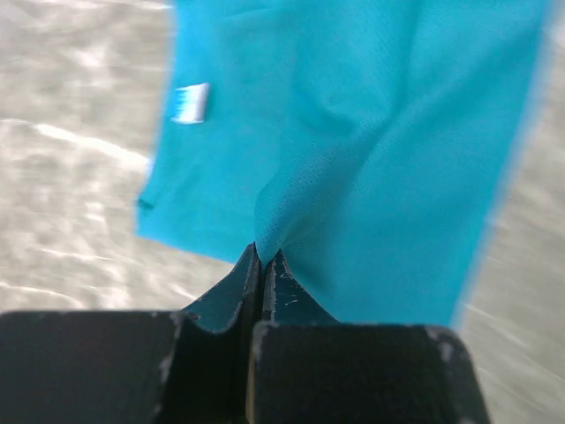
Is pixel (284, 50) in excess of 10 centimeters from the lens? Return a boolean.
True
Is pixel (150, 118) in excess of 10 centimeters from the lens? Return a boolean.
True
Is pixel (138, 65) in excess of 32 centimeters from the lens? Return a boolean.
False
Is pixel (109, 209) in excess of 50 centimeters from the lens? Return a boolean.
False
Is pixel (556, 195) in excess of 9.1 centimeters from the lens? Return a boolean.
True
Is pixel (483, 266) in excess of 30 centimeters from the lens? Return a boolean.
False
